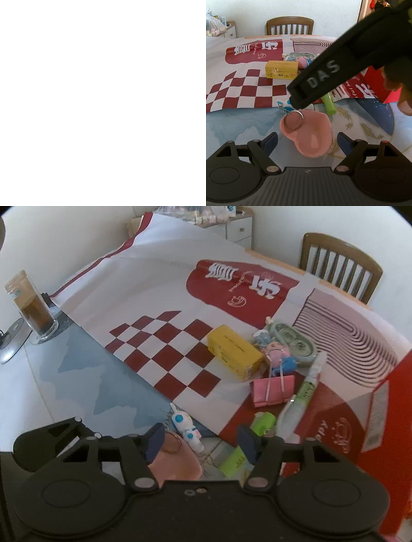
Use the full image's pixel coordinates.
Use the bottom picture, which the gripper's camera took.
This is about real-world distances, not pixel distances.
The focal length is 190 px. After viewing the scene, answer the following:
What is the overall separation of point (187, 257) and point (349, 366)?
0.444 meters

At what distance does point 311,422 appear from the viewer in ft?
0.627

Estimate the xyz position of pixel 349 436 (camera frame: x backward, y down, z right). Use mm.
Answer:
(-179, 67, 184)

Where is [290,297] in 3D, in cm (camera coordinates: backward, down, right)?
(-30.3, -15.6, 16.3)

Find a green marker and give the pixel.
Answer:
(235,463)

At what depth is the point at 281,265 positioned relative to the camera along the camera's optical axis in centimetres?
39.0

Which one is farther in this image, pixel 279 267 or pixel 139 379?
pixel 279 267

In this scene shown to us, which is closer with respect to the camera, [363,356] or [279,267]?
[363,356]

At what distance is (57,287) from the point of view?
503mm

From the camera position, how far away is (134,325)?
0.306 meters

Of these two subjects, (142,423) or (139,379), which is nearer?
(142,423)

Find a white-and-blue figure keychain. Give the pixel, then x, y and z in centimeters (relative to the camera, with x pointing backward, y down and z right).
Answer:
(186, 429), at (-18.5, 4.6, -1.5)

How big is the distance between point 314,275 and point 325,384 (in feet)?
1.082

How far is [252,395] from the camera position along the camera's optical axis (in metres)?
0.217

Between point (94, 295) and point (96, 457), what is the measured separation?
0.459 meters

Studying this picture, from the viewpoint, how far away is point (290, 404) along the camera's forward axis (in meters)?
0.193

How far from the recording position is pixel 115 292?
373mm

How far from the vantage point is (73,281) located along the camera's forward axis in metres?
0.478

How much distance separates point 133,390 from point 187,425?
0.318 feet
